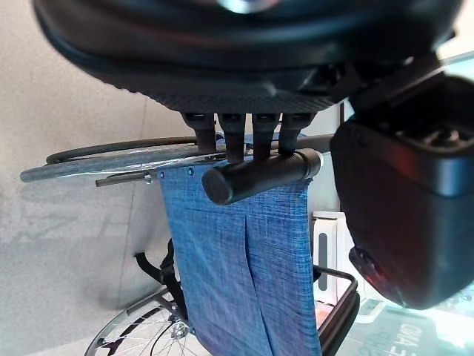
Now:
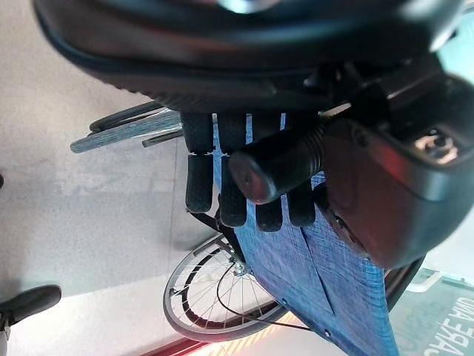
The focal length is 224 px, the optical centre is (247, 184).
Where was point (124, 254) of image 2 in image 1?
[64, 309]
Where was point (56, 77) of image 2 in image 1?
[12, 121]
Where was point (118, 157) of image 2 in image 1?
[68, 201]
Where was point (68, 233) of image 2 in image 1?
[2, 287]
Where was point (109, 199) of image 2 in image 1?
[53, 246]
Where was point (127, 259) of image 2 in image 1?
[68, 314]
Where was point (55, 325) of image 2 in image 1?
out of view
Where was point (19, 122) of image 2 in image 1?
out of view
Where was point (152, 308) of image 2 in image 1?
out of view
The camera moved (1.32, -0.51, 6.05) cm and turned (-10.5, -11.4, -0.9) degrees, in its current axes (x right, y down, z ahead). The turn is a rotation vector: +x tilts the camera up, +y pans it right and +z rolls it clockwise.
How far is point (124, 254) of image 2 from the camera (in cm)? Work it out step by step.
Match in image 1: (64, 309)
Lens distortion: small
With the camera's turn undone = (64, 309) rotated by (10.5, 11.4, 0.9) degrees = (137, 246)
Shift in x = 137 - 124 = 13 px
Pixels from centre = 137 - 247 = -110 px
Depth = (focal length · move right - pixels from centre · move ahead) / shift = (224 · 1.32 - (-110) · 6.05) / 13 = (295.68 - (-665.5)) / 13 = 961.18 / 13 = 73.9 cm
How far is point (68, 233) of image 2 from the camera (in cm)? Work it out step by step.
Match in image 1: (2, 287)
Lens distortion: too large to triangulate
Estimated depth ≈ 65.0 cm
